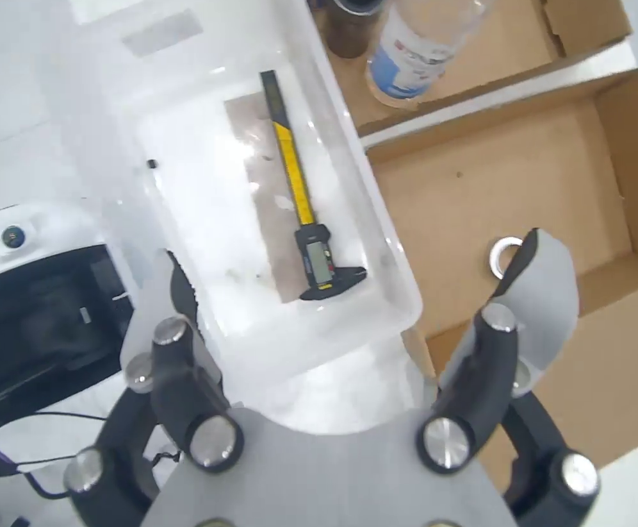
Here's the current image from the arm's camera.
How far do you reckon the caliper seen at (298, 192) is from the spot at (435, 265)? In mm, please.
167 mm
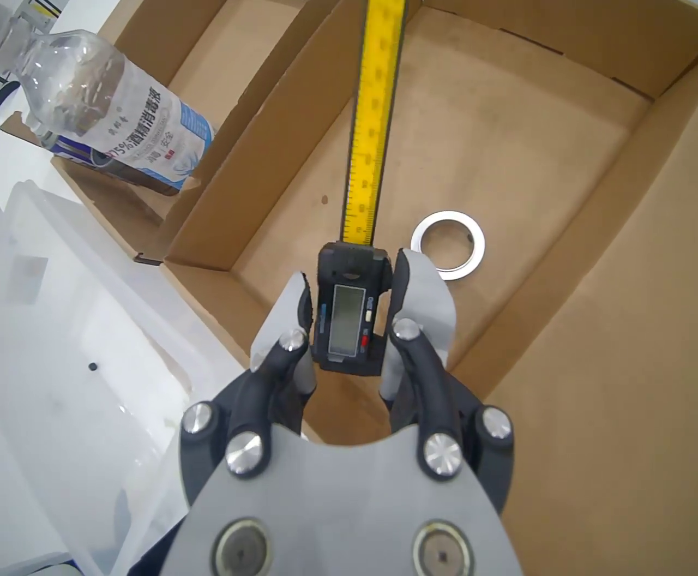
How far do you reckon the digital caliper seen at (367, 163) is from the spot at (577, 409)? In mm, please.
145 mm
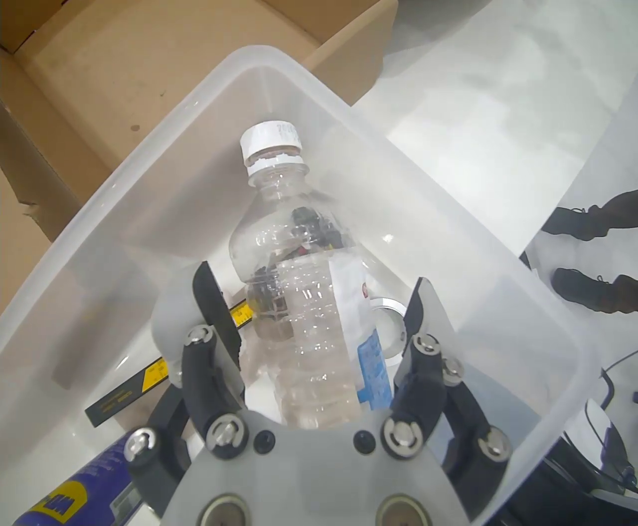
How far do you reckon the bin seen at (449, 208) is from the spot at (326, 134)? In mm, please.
65 mm
